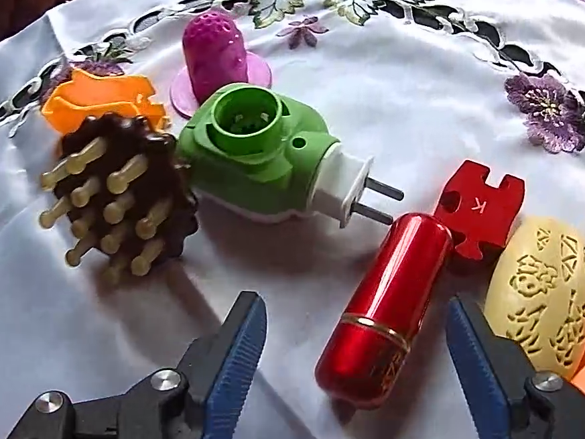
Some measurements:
If this photo were rotated 360 degrees, which side would the white flowered cloth located at x=436, y=38 be on, left or right?
Answer: right
Swinging the camera right or left: which one points it more away from the white flowered cloth located at x=436, y=38?
Answer: left
